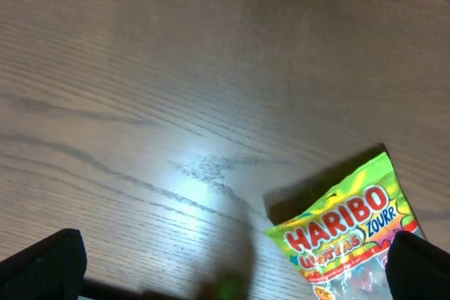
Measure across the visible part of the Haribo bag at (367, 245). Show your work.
Real span: about 12.3 cm
Edges: (312, 284), (412, 215)
Span in pixels = sqrt((412 - 312)^2 + (284 - 215)^2) = 121 px
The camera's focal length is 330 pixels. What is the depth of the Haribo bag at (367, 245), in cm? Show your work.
Depth = focal length * real span / span in pixels = 330 * 12.3 / 121 = 33.5 cm
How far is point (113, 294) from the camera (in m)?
0.384
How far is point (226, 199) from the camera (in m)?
0.353
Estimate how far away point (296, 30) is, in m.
0.315
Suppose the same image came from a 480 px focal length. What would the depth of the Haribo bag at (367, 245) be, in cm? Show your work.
Depth = focal length * real span / span in pixels = 480 * 12.3 / 121 = 48.8 cm
